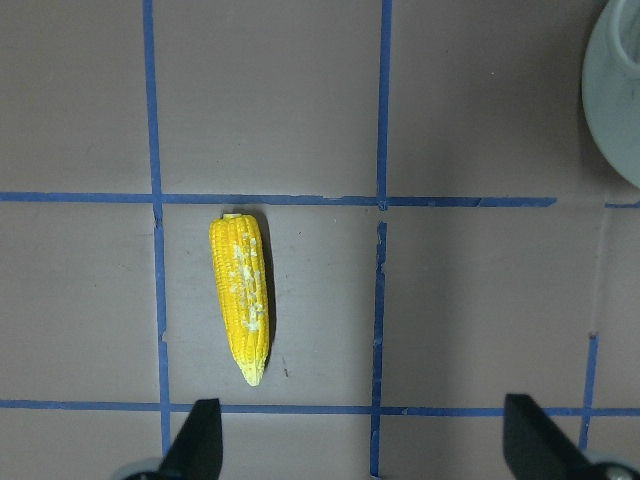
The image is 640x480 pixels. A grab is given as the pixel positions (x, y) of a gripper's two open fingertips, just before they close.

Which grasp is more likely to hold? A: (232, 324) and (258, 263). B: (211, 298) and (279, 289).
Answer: B

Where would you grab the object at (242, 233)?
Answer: [[214, 302], [277, 296]]

